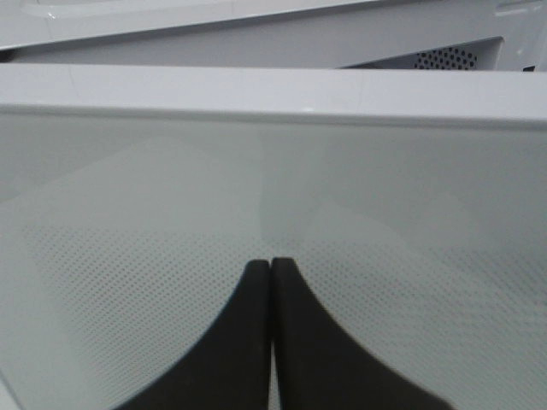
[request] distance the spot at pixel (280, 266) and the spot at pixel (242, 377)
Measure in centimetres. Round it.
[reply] Roughly 5 cm.
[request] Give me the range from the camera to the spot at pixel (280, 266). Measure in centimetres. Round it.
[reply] Its depth is about 11 cm.
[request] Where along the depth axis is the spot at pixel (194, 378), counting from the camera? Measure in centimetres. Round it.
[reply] 7 cm, roughly.
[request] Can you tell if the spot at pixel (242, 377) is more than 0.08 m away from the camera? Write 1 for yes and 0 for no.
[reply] 0
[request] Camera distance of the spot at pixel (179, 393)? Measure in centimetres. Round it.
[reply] It's roughly 6 cm from the lens.
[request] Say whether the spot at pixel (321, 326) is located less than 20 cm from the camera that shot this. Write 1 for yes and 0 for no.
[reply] 1
